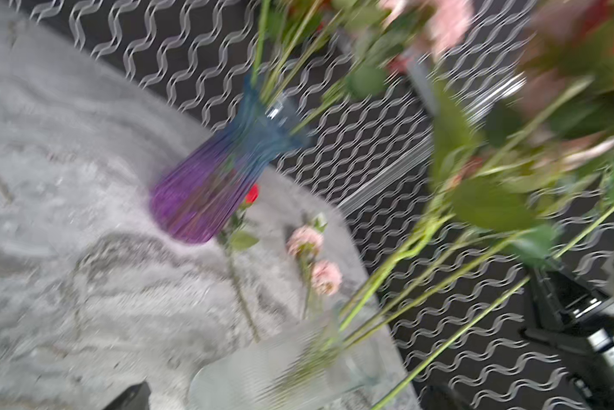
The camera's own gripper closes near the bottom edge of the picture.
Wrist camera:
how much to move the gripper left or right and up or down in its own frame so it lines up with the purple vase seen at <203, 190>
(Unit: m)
0.104 meters left; 0.029 meters down

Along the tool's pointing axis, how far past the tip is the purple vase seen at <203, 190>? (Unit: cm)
About 28.8 centimeters

